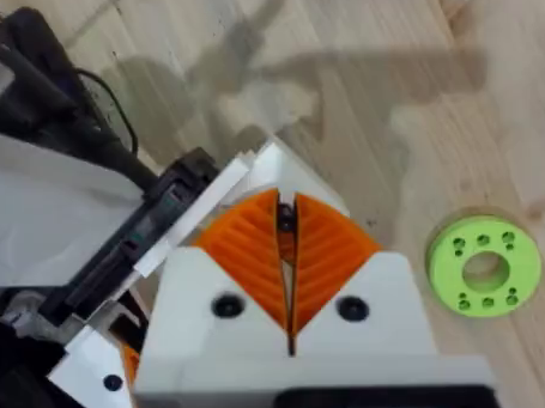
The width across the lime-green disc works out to 8.9 centimeters.
